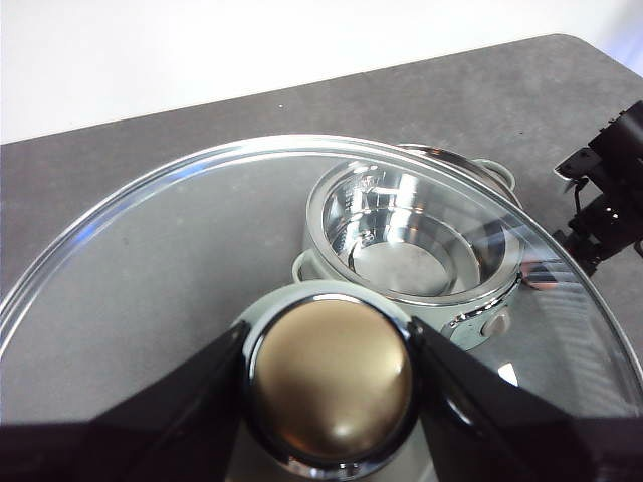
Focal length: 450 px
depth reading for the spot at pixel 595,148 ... 17.5 inches
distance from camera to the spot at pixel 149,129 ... 30.6 inches
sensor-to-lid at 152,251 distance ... 21.9 inches
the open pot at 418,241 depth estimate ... 20.0 inches
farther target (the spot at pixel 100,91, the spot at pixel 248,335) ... the spot at pixel 100,91
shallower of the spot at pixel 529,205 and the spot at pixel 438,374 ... the spot at pixel 438,374
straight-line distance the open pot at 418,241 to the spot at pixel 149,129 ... 20.5 inches
